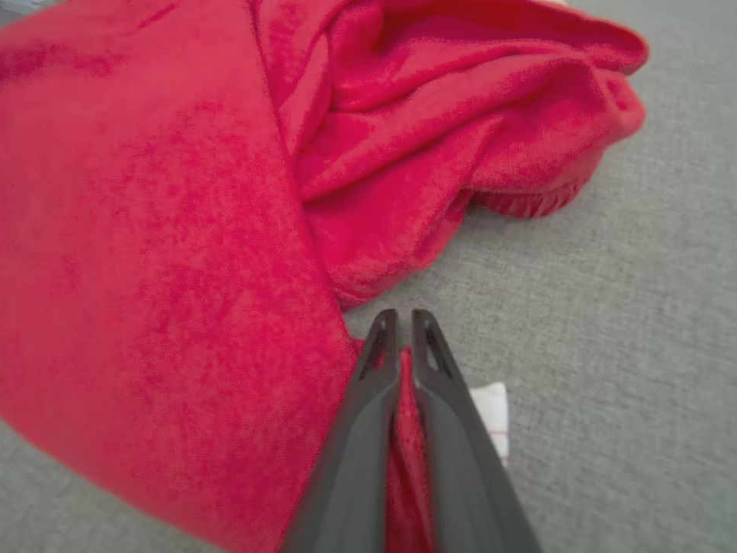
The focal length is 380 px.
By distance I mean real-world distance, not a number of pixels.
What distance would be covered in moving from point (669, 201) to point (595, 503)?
0.100 metres

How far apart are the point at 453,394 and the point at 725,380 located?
0.246 feet

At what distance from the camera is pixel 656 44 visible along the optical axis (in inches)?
6.94

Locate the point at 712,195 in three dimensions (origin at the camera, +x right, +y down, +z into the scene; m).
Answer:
(0.117, -0.028, 0.115)

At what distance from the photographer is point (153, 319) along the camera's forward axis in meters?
0.093

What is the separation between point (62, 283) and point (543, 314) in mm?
121

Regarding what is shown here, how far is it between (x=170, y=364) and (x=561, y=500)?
0.304 feet

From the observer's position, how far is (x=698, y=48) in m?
0.174

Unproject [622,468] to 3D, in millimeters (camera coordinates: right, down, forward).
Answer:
(58, 44, 77)

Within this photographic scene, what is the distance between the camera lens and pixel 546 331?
0.315 feet

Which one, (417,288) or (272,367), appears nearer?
(272,367)

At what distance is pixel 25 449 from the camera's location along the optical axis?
0.099m

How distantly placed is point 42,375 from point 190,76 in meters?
0.083

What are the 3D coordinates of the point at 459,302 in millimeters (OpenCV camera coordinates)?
(26, 7, 104)

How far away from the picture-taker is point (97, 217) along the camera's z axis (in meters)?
0.100

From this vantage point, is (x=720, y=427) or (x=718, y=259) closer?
(x=720, y=427)

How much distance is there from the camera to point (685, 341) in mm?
89

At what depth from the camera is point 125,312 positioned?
0.094m

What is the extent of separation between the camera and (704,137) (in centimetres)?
13.1

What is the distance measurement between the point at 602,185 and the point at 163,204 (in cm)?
13.3
